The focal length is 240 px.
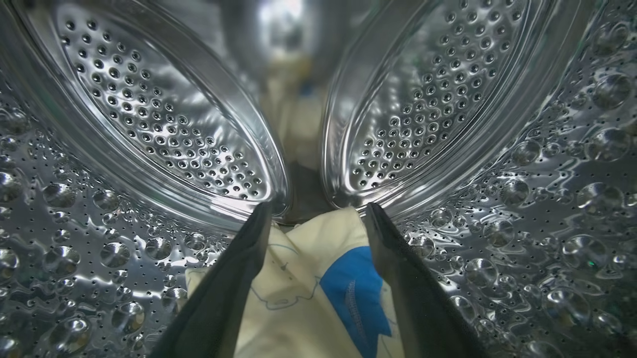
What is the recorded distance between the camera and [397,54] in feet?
0.722

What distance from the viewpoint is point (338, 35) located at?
8.12 inches

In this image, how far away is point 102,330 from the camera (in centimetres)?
16.3

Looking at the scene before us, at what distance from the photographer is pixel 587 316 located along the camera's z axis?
0.135 meters

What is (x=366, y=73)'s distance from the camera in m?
0.226

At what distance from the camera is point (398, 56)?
221mm

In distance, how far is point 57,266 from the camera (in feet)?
0.538

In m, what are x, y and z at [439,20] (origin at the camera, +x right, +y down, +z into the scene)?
(0.105, -0.134, 0.210)

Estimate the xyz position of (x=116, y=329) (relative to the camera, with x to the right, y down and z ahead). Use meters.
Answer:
(-0.146, 0.112, 0.168)

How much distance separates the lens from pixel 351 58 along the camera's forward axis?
0.219m

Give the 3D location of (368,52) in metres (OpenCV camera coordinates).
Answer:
(0.044, -0.109, 0.217)

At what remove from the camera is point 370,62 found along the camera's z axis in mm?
222
